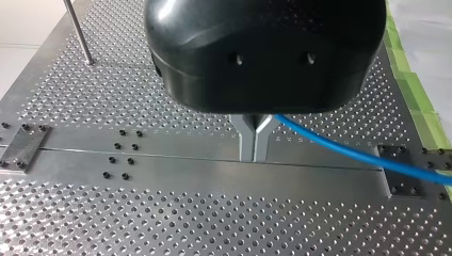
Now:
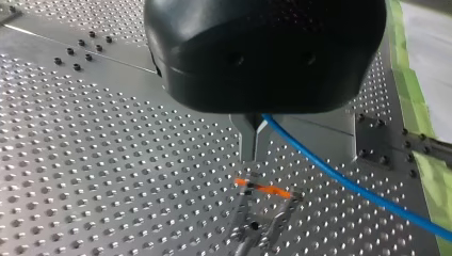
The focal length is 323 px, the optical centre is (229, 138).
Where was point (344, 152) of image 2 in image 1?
[378, 191]
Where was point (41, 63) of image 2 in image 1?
[92, 182]
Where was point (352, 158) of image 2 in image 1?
[387, 197]
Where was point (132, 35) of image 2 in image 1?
[157, 121]
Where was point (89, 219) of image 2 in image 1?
out of view
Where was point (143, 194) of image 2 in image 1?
out of view
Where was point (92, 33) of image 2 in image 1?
[122, 131]
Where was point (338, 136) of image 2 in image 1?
[369, 175]
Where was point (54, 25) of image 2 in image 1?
[85, 132]
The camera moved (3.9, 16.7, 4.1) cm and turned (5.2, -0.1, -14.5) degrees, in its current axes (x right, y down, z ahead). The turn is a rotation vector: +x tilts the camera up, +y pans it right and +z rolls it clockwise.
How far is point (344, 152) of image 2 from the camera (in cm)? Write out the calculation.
Match in image 1: (378, 191)
Lens distortion: small
Without the rotation = (378, 191) rotated by (-5.2, 0.1, 14.5) degrees = (360, 258)
Disparity in y = 258 - 152 = 106 px
Pixels from centre = 258 - 138 = 120 px
Depth = (focal length × move down - pixels from centre × move ahead) / disparity = (323 × 16.7 - 120 × 4.1) / 106 = (5394.1 - 492) / 106 = 4902.1 / 106 = 46.2 cm
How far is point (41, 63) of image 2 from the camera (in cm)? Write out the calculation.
Match in image 1: (92, 182)
Lens distortion: small
Without the rotation = (92, 182) rotated by (-5.2, 0.1, 14.5) degrees = (81, 176)
Disparity in y = 176 - 63 = 113 px
Pixels from centre = 176 - 138 = 38 px
Depth = (focal length × move down - pixels from centre × move ahead) / disparity = (323 × 16.7 - 38 × 4.1) / 113 = (5394.1 - 155.8) / 113 = 5238.3 / 113 = 46.4 cm
